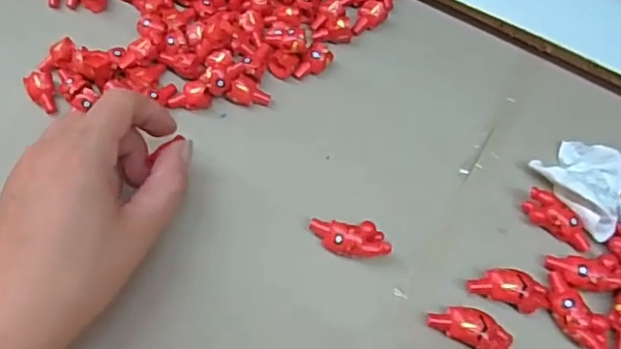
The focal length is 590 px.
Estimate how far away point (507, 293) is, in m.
0.300
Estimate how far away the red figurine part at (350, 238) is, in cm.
31.9
